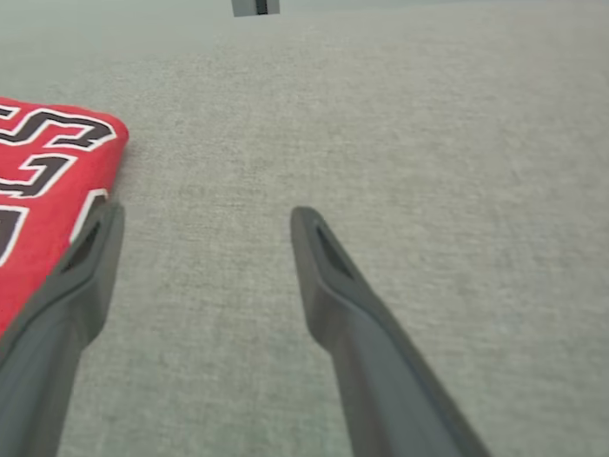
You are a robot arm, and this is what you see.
Of the two, the spot at pixel (x=258, y=347) and the spot at pixel (x=290, y=56), the one nearest the camera is the spot at pixel (x=258, y=347).
From where the picture was taken, the spot at pixel (x=27, y=225) is about 5 inches away.
The spot at pixel (x=208, y=149) has a depth from the camera of 8 inches.
The camera sees the spot at pixel (x=579, y=288) at a depth of 6 inches.
Relative to the camera, the spot at pixel (x=89, y=74) sits at a depth of 11 inches.
Measured from the camera, the spot at pixel (x=589, y=289) is 6 inches away.
